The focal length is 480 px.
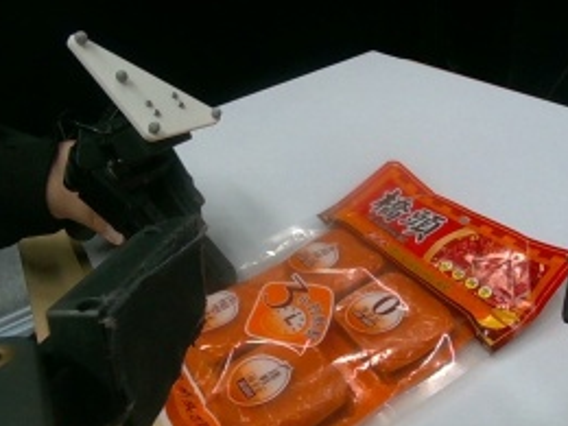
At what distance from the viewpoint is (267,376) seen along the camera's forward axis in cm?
26.2

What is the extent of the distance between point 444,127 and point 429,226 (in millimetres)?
195

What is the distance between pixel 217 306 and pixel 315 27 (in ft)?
4.181

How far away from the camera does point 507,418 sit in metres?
0.237

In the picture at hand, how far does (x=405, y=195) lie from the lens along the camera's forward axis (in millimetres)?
391

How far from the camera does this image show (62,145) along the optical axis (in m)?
0.353

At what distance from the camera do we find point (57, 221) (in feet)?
1.200

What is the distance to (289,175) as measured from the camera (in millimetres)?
482

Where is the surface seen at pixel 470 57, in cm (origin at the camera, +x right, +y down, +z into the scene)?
(63.4, -52.8, 155.8)

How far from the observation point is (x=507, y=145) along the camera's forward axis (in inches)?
18.01

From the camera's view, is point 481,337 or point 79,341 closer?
point 79,341

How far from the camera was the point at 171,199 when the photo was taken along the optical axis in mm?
341

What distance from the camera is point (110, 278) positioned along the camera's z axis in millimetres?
74

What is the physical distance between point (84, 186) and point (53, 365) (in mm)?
266

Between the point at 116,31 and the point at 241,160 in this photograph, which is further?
the point at 116,31

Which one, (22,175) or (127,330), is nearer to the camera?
(127,330)

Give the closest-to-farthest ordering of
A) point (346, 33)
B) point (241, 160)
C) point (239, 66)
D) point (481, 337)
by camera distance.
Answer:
1. point (481, 337)
2. point (241, 160)
3. point (239, 66)
4. point (346, 33)

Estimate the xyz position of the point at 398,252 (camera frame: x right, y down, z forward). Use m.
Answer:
(0.083, 0.029, 0.337)

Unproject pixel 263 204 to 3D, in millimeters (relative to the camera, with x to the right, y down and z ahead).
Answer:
(-18, -8, 448)

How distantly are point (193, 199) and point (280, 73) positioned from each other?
114.0 cm

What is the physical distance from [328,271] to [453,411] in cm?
11.8

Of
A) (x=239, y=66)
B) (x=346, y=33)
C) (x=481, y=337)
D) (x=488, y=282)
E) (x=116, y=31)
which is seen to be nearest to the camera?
(x=481, y=337)

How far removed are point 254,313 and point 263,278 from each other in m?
0.032
